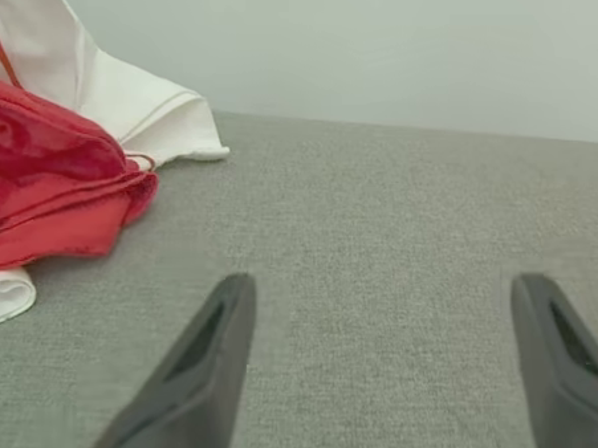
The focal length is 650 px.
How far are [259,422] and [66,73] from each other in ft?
0.707

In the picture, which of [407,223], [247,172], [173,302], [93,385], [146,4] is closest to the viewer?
[93,385]

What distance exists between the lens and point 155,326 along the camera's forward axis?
0.809 feet

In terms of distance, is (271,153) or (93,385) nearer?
(93,385)

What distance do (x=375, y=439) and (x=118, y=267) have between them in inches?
5.10

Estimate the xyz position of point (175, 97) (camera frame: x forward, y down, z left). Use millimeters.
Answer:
(359, -68, 66)

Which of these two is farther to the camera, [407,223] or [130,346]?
[407,223]

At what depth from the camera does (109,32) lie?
593mm

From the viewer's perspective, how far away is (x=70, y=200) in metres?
0.280

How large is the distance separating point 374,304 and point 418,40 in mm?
393

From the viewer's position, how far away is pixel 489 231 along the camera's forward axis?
310 mm

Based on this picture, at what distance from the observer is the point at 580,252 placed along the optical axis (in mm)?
296

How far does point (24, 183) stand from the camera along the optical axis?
290mm

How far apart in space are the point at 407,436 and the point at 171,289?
0.110 meters

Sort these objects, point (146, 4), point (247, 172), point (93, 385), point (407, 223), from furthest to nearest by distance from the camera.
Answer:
point (146, 4) → point (247, 172) → point (407, 223) → point (93, 385)

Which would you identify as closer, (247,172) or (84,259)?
(84,259)

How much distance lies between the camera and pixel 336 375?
22.8cm

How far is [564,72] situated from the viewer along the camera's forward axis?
599 millimetres

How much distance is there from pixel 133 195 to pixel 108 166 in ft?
0.056

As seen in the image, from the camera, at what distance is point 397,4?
575 millimetres

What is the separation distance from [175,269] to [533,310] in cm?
20.1

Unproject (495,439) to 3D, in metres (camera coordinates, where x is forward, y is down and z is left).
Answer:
(0.208, 0.071, -0.064)

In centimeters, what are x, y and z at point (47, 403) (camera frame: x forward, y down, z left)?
(21.7, 5.8, 8.1)
